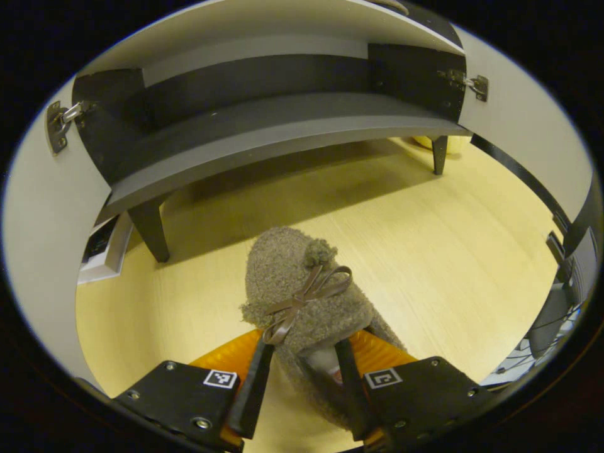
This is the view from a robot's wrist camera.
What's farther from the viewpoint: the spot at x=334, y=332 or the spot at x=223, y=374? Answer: The spot at x=334, y=332.
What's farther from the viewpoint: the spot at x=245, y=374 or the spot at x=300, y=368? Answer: The spot at x=300, y=368.
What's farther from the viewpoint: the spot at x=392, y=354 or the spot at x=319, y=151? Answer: The spot at x=319, y=151.
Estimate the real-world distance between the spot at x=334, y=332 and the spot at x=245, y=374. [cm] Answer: Approx. 5.1 centimetres.
